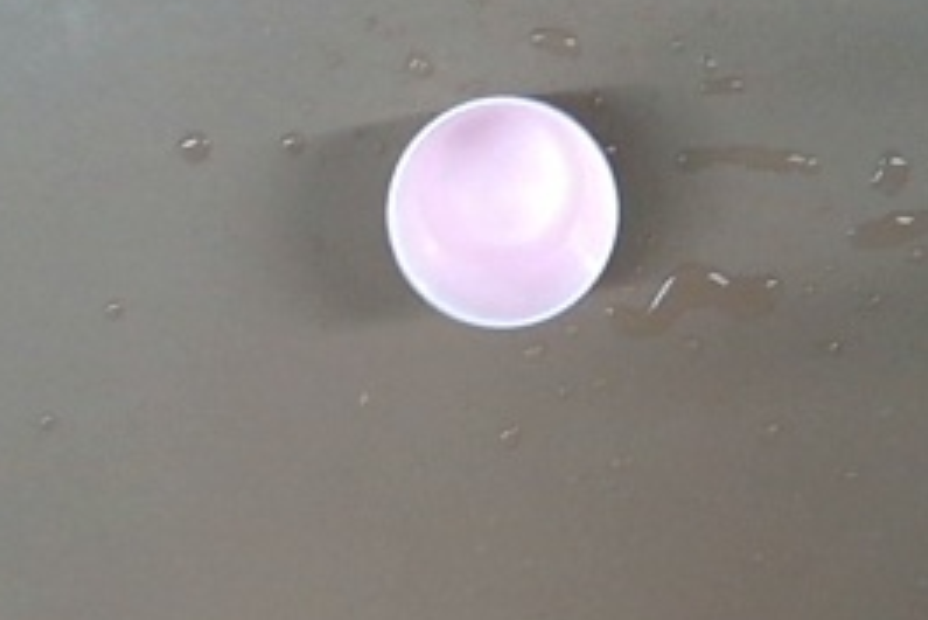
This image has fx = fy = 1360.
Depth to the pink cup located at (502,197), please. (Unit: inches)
around 19.5 in
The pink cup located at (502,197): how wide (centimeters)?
around 7.9 cm
